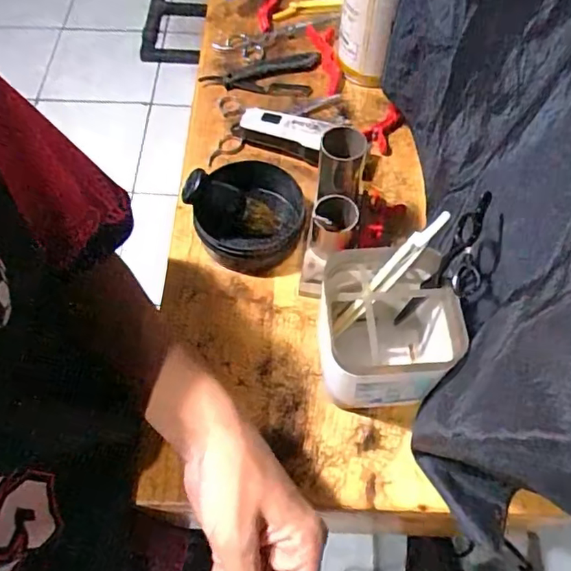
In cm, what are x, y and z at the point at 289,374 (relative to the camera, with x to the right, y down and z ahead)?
(0.4, 7.3, 43.9)

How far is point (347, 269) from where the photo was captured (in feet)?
1.32

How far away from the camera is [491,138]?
1.228 ft

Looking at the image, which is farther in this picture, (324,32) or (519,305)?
(324,32)

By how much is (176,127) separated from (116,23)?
714mm

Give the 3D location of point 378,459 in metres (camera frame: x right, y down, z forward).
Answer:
(0.071, 0.133, 0.408)

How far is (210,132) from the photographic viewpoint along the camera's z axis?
561 millimetres

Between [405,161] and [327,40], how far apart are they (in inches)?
7.81

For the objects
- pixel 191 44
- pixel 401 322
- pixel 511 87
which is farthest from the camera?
pixel 191 44

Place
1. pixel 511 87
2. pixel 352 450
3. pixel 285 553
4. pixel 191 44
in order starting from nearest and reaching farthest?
pixel 285 553
pixel 511 87
pixel 352 450
pixel 191 44

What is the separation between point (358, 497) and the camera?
39.8 cm

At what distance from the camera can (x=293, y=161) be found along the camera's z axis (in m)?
0.55

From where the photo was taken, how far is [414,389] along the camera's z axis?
39.4cm

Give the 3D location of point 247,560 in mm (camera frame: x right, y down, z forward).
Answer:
(-20, 145, 280)

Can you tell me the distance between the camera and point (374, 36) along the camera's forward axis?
0.55 m

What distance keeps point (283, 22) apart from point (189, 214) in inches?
12.03

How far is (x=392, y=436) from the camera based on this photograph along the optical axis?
0.42m

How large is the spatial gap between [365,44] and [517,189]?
31.2 centimetres

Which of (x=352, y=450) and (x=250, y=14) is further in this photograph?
(x=250, y=14)

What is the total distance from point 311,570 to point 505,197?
25.0 centimetres

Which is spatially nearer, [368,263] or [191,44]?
[368,263]

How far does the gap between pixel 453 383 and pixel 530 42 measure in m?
0.22

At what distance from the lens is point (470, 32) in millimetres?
465
